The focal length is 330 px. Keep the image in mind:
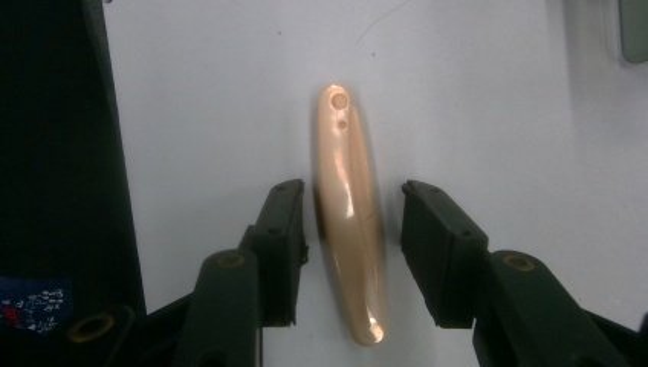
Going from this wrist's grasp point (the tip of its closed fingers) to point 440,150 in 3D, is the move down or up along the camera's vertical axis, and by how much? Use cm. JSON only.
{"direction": "up", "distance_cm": 1.9}

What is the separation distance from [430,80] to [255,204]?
0.227 ft

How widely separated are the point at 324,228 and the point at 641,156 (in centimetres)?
10.5

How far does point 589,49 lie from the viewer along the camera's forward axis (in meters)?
0.104

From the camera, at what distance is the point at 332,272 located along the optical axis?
0.363ft

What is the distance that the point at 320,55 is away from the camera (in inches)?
4.15

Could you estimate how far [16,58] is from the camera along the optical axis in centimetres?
10.6

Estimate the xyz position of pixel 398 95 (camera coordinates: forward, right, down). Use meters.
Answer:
(0.106, 0.024, -0.028)

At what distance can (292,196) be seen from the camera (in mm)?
85

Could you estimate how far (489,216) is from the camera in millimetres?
109

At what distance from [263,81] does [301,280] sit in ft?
0.217

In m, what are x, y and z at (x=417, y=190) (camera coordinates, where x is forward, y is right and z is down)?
(0.086, 0.025, 0.002)

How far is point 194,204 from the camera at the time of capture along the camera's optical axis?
0.110m

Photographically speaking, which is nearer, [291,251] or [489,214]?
[291,251]

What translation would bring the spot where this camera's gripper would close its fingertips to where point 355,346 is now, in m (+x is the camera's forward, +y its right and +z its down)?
(0.000, 0.002, 0.047)

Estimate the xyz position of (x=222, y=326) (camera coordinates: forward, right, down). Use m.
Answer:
(0.050, -0.015, 0.022)

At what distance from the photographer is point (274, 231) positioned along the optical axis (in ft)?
0.232

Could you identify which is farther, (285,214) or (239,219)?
(239,219)

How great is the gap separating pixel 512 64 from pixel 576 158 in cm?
3.7

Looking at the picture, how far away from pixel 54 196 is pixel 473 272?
0.420 ft

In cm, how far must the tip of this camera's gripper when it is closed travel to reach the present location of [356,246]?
1.4

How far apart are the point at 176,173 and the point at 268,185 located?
0.031m

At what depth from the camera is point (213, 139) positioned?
108 mm

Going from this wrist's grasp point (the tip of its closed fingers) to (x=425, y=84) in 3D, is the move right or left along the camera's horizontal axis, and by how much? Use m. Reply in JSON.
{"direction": "right", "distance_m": 0.024}

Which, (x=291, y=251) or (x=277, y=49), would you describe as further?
(x=277, y=49)
